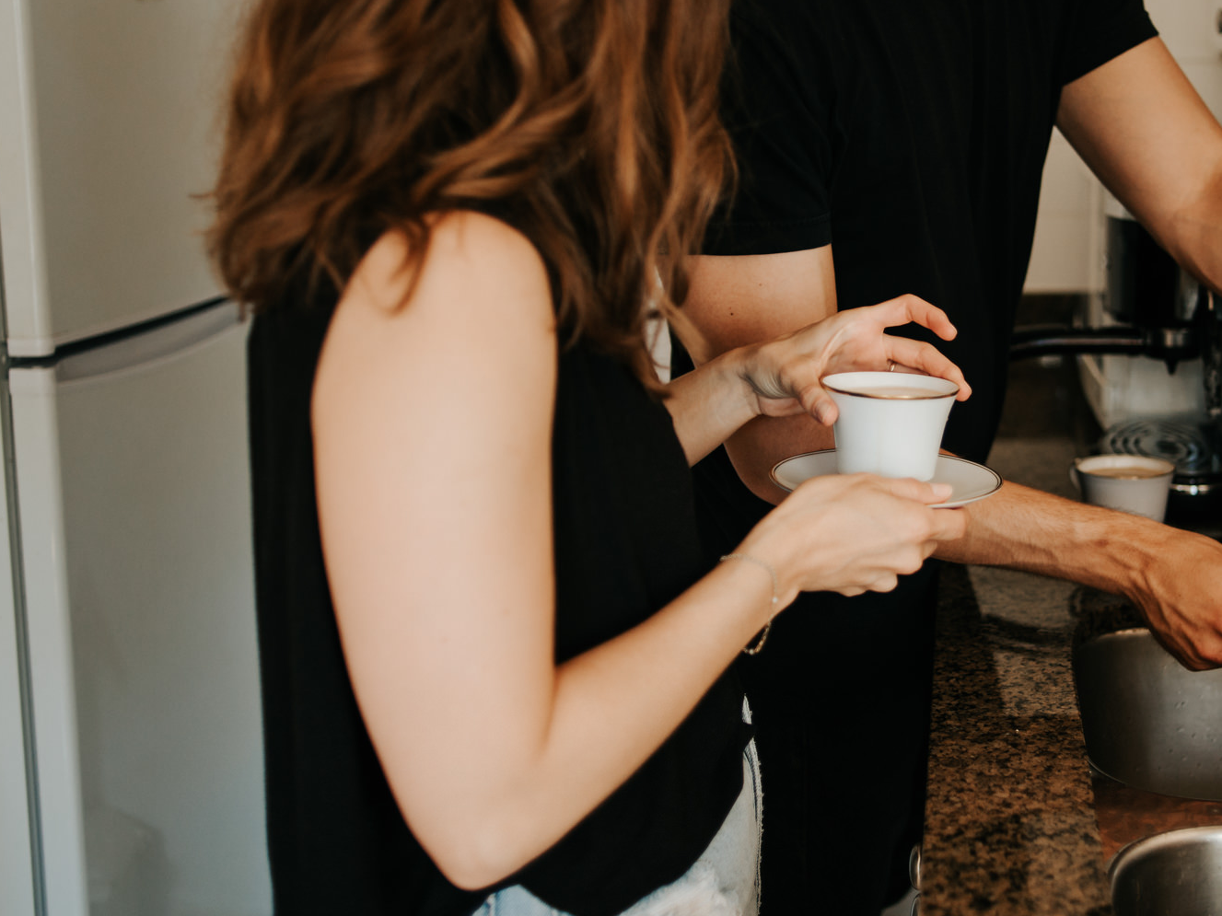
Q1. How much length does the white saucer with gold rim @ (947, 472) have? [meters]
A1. End to end, the white saucer with gold rim @ (947, 472) spans about 0.139 m.

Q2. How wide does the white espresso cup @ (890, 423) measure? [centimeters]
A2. The width across the white espresso cup @ (890, 423) works out to 6.7 cm.

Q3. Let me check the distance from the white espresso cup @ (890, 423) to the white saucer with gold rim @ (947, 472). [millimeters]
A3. The white saucer with gold rim @ (947, 472) lies at a distance from the white espresso cup @ (890, 423) of about 102 mm.

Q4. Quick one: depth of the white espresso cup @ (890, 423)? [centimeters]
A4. The z-distance from the camera to the white espresso cup @ (890, 423) is 113.1 cm.

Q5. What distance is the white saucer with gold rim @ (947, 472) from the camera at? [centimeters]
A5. The white saucer with gold rim @ (947, 472) has a depth from the camera of 122.1 cm.

